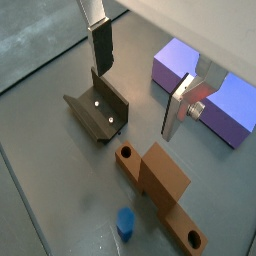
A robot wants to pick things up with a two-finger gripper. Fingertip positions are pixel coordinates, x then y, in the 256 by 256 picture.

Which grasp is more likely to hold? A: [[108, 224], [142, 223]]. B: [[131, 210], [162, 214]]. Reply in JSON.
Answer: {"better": "A", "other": "finger_hits_object"}

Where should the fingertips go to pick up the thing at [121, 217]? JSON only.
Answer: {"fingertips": [[109, 225], [141, 227]]}

